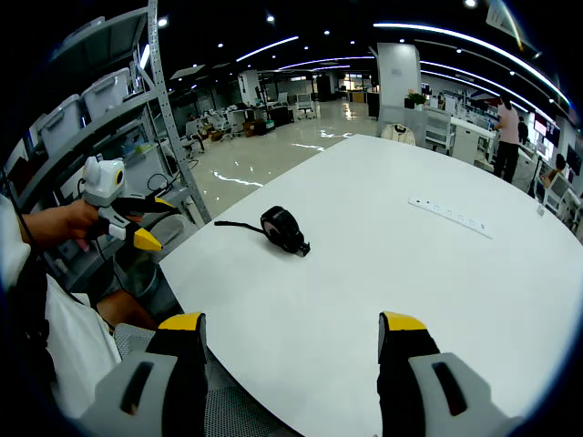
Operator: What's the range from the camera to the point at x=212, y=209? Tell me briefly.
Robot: The camera is separated from the point at x=212, y=209 by 215.8cm.
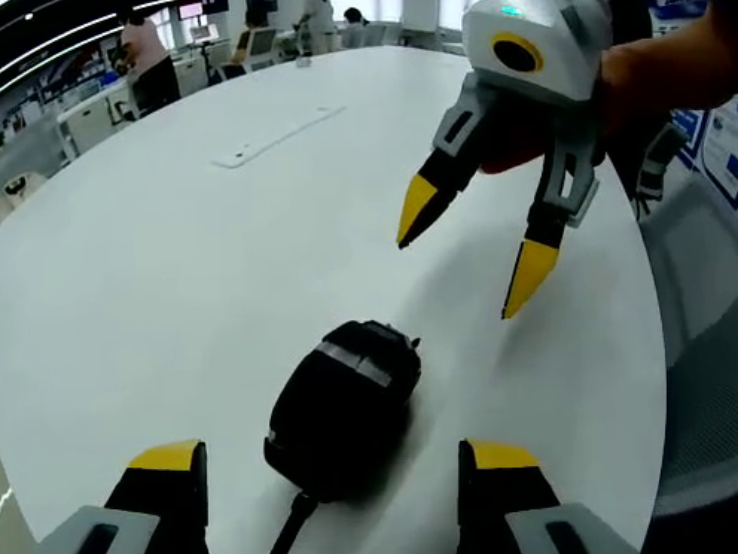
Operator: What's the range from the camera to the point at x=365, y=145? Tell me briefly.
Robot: The camera is separated from the point at x=365, y=145 by 44.2cm.
